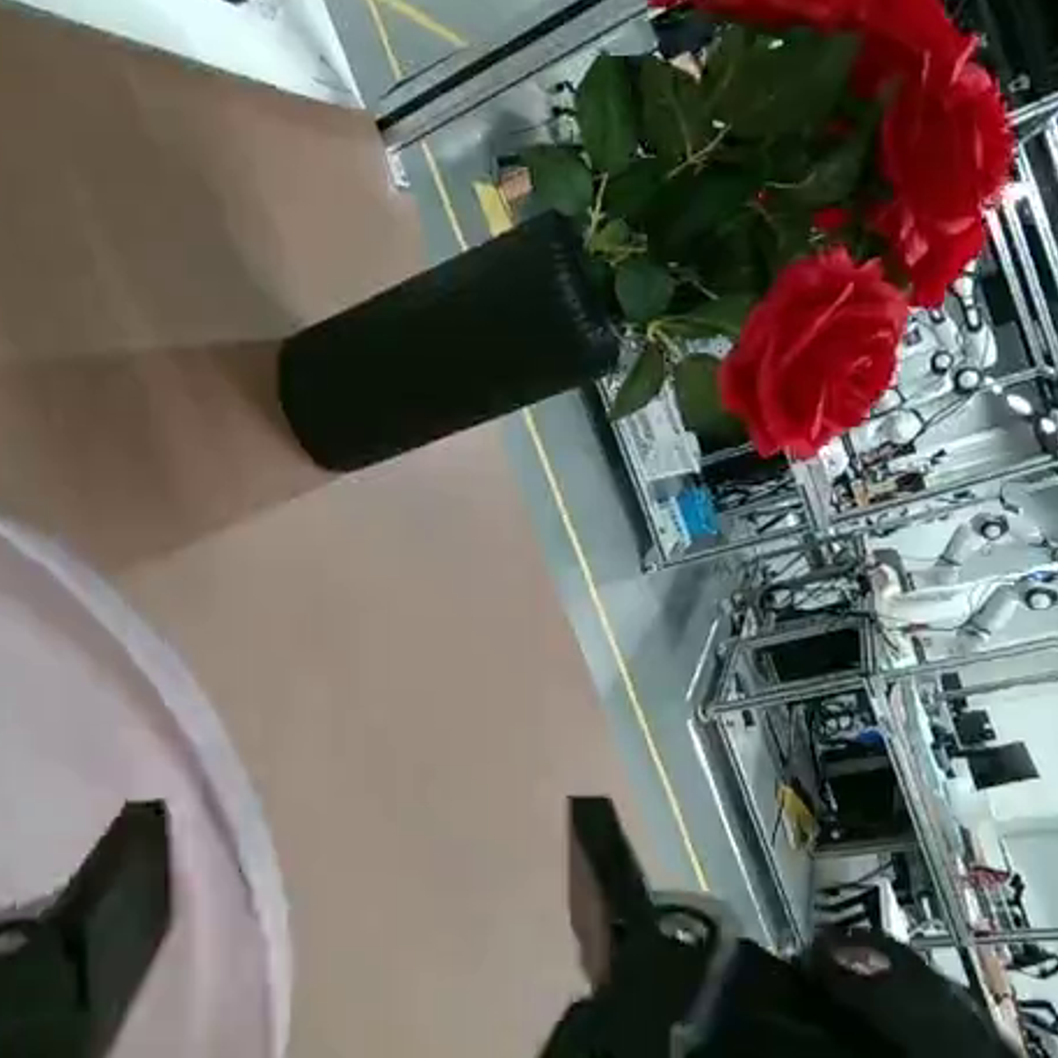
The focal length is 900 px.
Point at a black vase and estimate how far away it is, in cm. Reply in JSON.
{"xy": [448, 344], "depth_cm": 49.6}
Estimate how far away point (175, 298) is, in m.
0.488
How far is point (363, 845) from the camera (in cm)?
48.5
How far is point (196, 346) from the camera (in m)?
0.492
